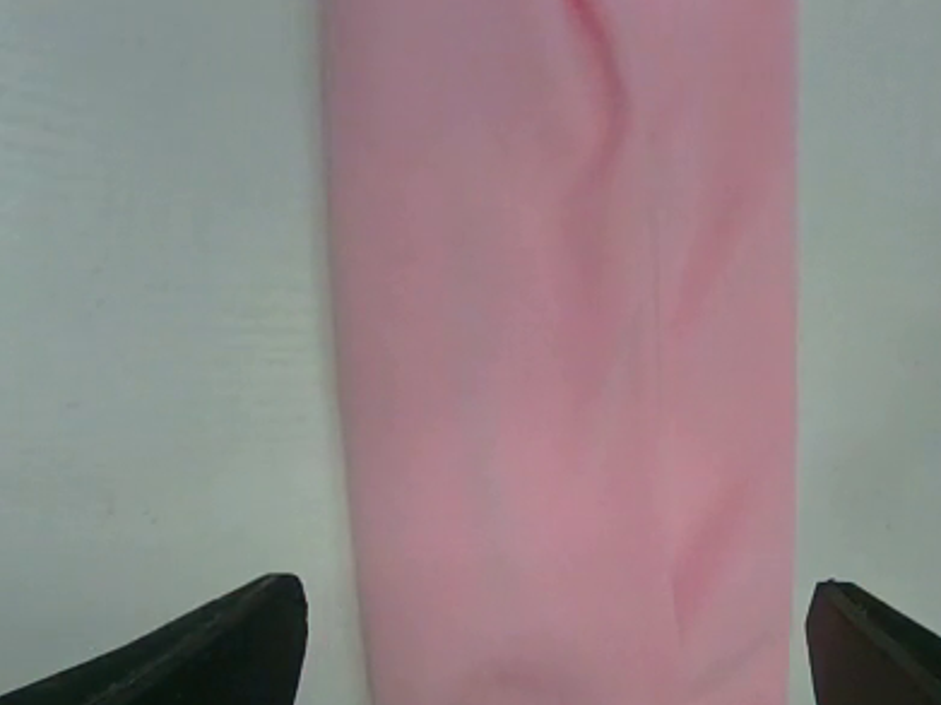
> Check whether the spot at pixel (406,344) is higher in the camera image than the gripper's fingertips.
yes
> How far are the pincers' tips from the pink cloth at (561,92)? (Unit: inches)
7.3
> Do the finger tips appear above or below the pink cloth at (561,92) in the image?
below
